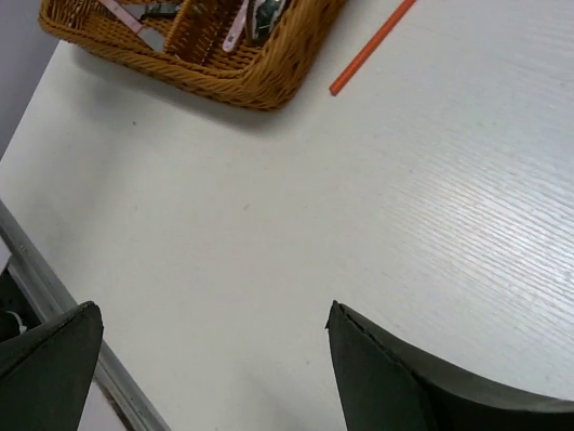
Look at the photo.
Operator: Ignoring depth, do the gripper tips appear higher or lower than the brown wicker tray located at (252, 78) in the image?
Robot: Lower
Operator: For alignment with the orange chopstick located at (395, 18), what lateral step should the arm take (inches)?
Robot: Right: 5.2 in
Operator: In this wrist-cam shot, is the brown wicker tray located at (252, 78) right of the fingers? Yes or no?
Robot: Yes
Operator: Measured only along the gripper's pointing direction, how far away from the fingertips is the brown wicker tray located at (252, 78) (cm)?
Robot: Approx. 23.1 cm
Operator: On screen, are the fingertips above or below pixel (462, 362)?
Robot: Above
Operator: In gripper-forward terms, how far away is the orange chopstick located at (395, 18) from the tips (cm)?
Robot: Approx. 27.7 cm
